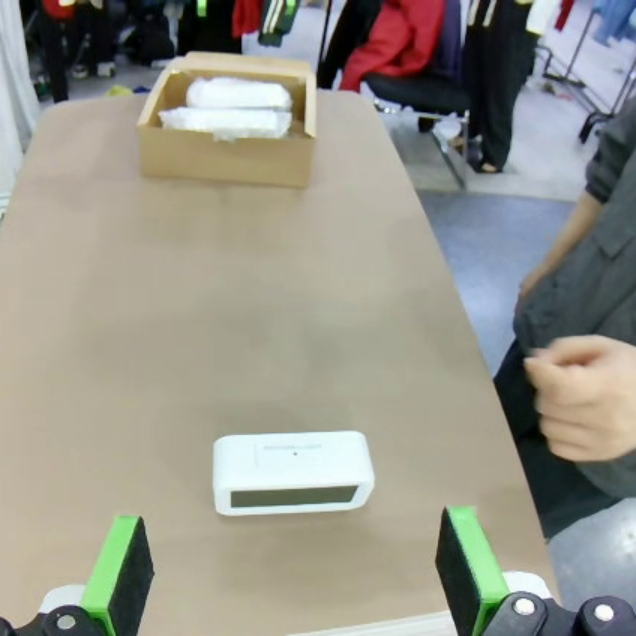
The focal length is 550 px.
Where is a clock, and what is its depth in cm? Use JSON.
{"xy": [294, 474], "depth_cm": 44.0}
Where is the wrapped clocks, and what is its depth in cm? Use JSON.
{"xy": [237, 104], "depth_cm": 74.1}
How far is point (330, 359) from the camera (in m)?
0.594
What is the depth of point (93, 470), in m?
0.498
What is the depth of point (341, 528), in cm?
49.0
